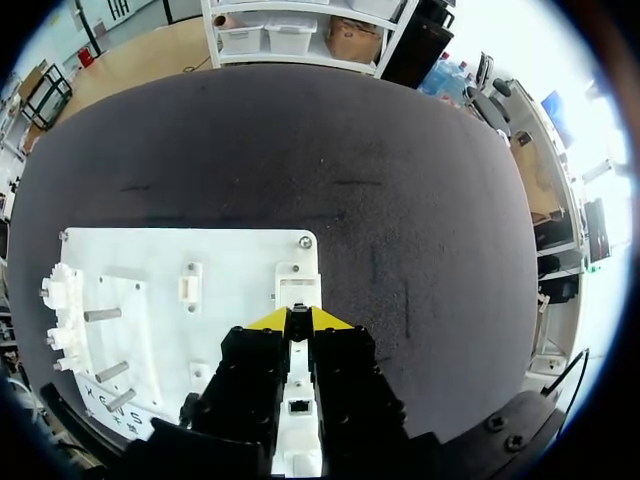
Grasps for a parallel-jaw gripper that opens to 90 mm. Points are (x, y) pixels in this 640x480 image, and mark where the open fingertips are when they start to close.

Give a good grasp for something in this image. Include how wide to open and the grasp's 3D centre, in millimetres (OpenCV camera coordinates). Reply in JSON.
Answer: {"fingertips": [[172, 284], [210, 289]], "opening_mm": 32, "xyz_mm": [-86, 39, 134]}

